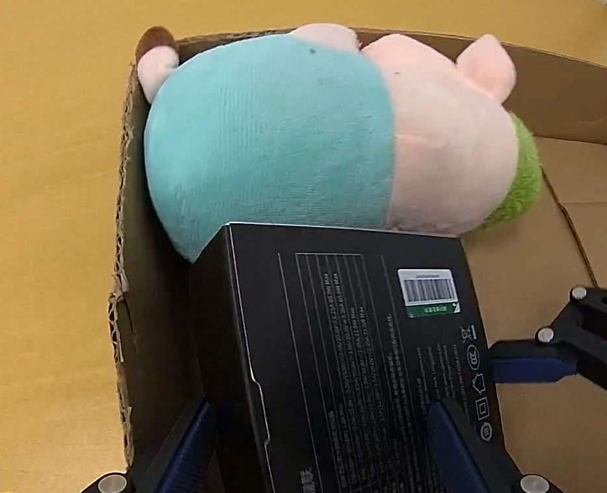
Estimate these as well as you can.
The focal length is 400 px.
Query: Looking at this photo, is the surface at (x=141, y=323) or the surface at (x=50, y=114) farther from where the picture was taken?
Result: the surface at (x=50, y=114)
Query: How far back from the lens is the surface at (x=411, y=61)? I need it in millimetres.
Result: ~160 millimetres
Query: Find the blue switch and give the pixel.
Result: There isn't a blue switch in this view.
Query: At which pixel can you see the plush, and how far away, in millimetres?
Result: (x=321, y=141), 142 millimetres
